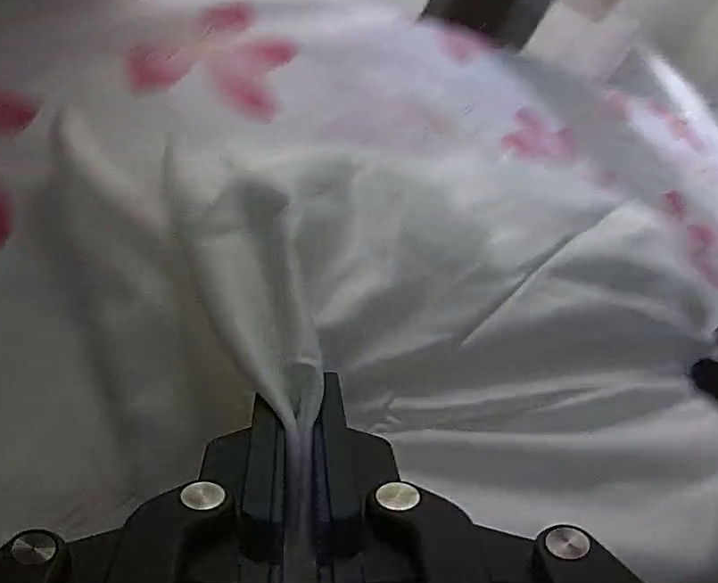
Checking: how far is the spot at column 162, row 364 from the spot at column 140, row 404?
(A) 2.5 cm (B) 1.4 cm (C) 4.4 cm
(B) 1.4 cm
Checking: how far is the spot at column 140, row 404 from my camera right now?
(A) 14.6 cm (B) 8.3 cm (C) 4.8 cm
(A) 14.6 cm
What depth would a depth sensor at the camera report for the spot at column 684, row 549?
(A) 4.0 cm (B) 8.2 cm (C) 35.0 cm (D) 16.9 cm
(D) 16.9 cm
Quick one: how much further out is the spot at column 513, row 31 than the spot at column 610, row 496?
(A) 20.2 cm (B) 31.8 cm (C) 50.2 cm
(B) 31.8 cm
What's the distance to the spot at column 204, row 515 from the camera position?
(A) 7.5 cm (B) 4.0 cm
(A) 7.5 cm
So how far away from us is the spot at column 186, row 70 in this picture?
(A) 48.7 cm (B) 197.1 cm (C) 24.2 cm (D) 98.0 cm
(C) 24.2 cm
Depth estimate for the spot at column 162, row 364, please.
(A) 7.7 cm (B) 15.3 cm
(B) 15.3 cm
